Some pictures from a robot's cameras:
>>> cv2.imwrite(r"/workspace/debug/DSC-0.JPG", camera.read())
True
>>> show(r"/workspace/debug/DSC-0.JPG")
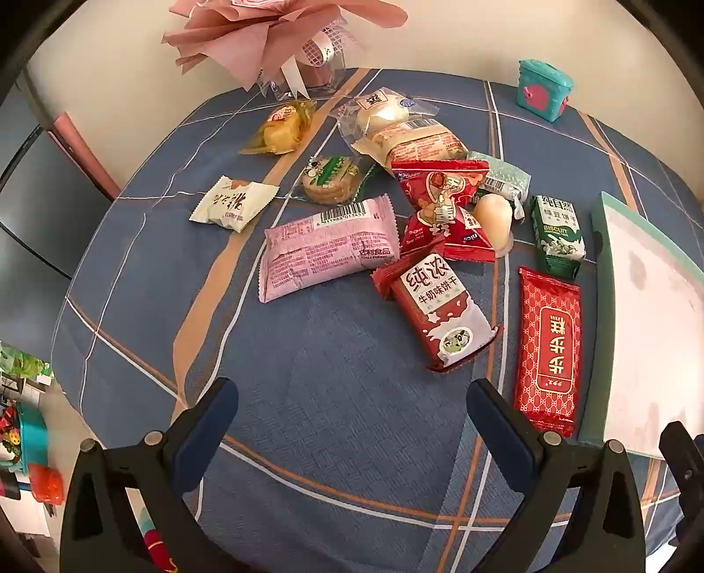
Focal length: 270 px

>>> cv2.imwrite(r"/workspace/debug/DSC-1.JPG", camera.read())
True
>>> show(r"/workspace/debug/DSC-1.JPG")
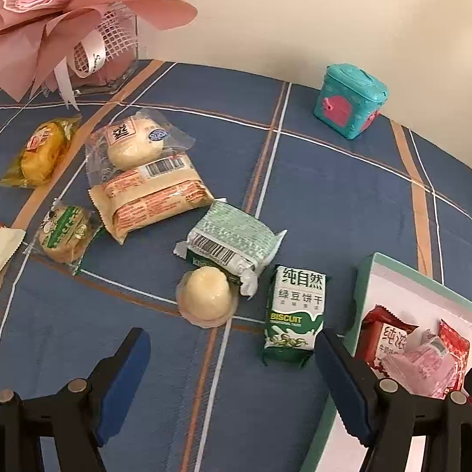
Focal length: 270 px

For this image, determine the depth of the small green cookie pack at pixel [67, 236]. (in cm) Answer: 19.5 centimetres
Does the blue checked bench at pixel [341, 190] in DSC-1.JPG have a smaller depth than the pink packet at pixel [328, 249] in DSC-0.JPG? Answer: nope
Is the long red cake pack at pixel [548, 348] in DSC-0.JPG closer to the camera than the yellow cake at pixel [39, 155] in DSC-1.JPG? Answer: yep
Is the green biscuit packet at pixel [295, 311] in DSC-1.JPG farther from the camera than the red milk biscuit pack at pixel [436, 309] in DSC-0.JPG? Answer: yep
